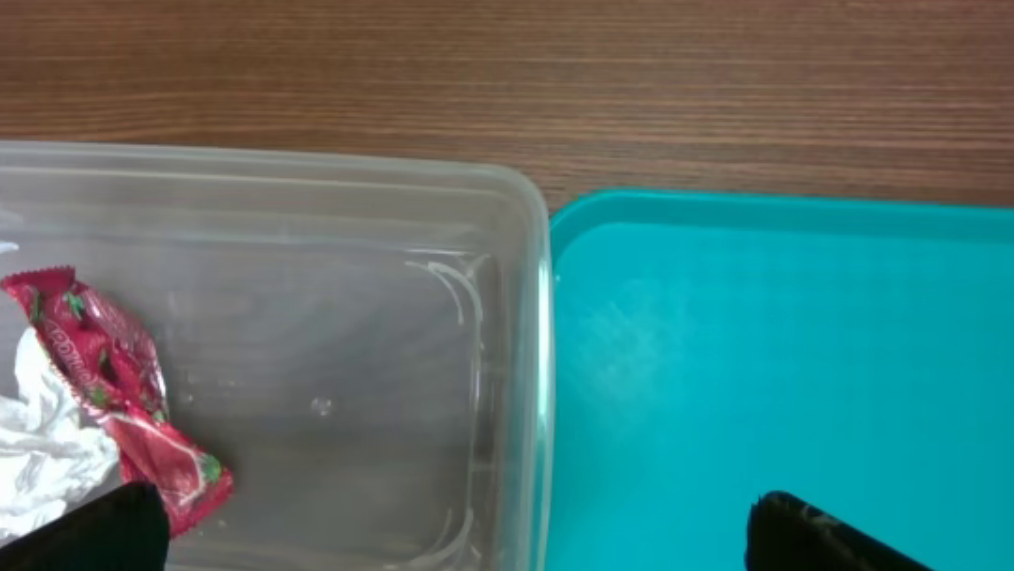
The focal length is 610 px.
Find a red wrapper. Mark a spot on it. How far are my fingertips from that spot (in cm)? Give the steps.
Where the fingertips would meet: pixel (455, 517), depth ≈ 9.5 cm
Red wrapper: pixel (96, 342), depth ≈ 27.0 cm
Ahead = object depth - fingertip depth = 27.0 - 9.5 = 17.5 cm
Right of the fingertips ≈ -16.2 cm
Down from the fingertips ≈ -1.5 cm
Straight-line distance = sqrt(ahead^2 + right^2 + down^2) = sqrt(17.5^2 + (-16.2)^2 + (-1.5)^2) = 23.9 cm
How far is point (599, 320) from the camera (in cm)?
30.5
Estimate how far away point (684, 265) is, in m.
0.306
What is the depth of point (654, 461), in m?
0.297
